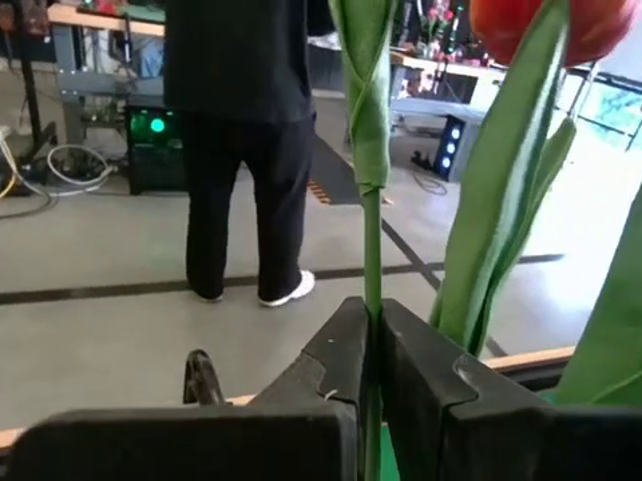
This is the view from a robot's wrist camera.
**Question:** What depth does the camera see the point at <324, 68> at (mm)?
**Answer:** Approximately 5373 mm.

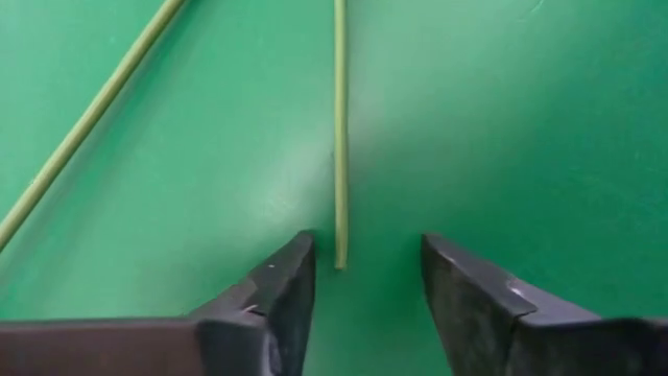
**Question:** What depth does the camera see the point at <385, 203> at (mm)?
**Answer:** Approximately 107 mm.

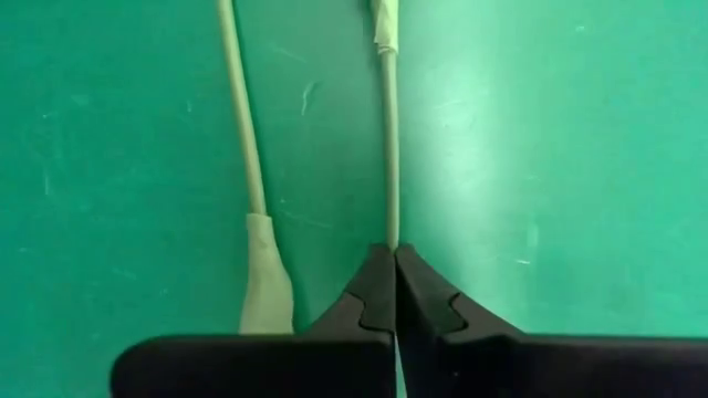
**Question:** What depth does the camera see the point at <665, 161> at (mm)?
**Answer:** Approximately 114 mm.

